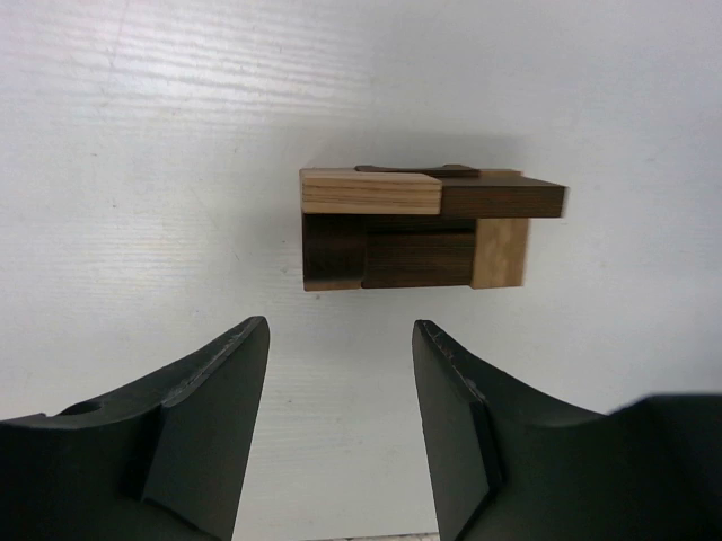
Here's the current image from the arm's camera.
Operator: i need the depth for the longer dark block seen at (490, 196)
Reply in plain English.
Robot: Seen from the camera, the longer dark block seen at (490, 196) lies at a depth of 0.19 m.
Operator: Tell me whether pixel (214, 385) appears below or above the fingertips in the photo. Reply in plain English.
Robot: Pixel (214, 385) appears below the fingertips in the photo.
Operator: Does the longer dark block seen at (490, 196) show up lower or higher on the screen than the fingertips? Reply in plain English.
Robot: The longer dark block seen at (490, 196) is higher in the picture.
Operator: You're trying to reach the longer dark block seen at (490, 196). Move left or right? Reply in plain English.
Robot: Horizontally, the longer dark block seen at (490, 196) is offset from the gripper to the right.
